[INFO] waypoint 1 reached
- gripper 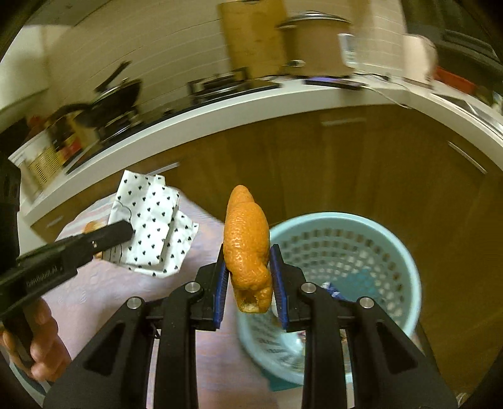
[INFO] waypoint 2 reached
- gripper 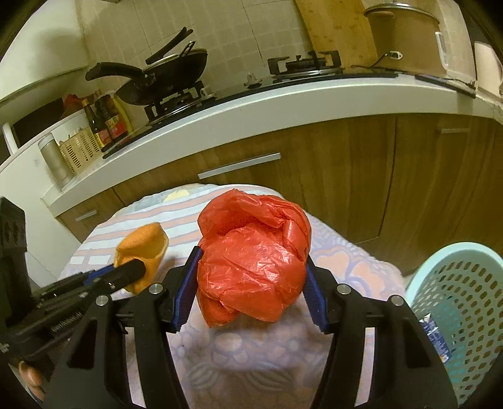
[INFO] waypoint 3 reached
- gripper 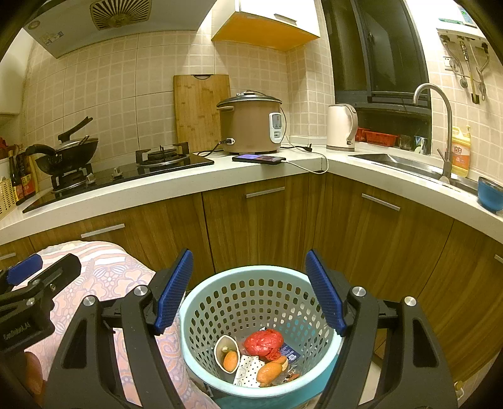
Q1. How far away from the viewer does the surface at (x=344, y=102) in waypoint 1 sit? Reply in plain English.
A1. Roughly 38.2 cm.

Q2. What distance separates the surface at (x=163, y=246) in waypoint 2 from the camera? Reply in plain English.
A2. It's about 16.9 cm away.

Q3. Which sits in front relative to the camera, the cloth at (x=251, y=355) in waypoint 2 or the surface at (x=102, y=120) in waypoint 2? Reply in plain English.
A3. The cloth at (x=251, y=355) in waypoint 2, it seems.

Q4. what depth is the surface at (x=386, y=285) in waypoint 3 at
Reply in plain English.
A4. 49.6 cm.

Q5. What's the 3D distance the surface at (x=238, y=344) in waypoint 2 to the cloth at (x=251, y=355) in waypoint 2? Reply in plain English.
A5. Somewhere around 1.5 cm.

